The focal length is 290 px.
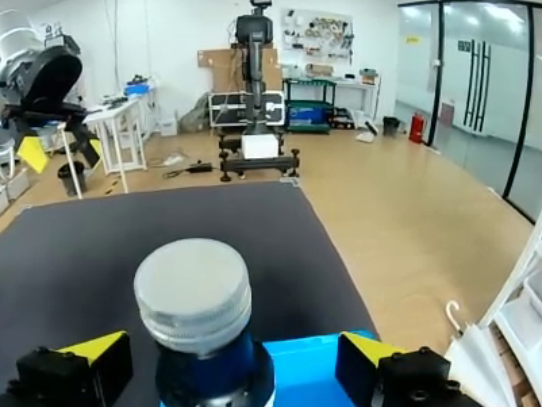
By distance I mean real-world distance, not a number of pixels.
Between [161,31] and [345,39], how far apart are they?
2.69 m

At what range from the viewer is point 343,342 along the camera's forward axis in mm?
99

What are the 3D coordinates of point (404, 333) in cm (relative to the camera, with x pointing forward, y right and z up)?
(113.8, 64.4, -58.4)

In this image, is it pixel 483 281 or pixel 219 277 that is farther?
pixel 483 281

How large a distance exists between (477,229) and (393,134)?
7.934 ft

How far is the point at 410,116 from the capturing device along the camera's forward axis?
4.08 m

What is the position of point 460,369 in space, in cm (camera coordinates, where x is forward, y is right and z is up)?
(89.6, 86.3, -68.8)

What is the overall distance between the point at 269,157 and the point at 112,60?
2.94 meters

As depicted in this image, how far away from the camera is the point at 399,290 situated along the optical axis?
138.4 cm

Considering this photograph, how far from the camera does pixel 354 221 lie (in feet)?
6.40

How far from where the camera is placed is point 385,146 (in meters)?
3.46

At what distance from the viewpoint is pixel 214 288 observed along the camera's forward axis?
0.280 ft

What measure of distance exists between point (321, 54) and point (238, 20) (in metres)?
2.25

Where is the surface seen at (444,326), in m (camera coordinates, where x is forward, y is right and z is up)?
(1.145, 0.885, -0.578)

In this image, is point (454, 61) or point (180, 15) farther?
point (180, 15)

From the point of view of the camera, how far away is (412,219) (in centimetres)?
198.0

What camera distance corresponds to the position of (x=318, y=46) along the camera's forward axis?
3.85m

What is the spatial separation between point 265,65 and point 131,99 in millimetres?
1655

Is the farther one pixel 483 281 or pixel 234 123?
pixel 234 123

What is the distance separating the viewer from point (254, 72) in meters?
2.19

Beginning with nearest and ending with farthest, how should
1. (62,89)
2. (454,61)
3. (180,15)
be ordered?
(62,89) < (454,61) < (180,15)

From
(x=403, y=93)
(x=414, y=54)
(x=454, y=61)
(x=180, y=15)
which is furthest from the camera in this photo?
(x=403, y=93)

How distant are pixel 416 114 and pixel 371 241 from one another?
3025 millimetres
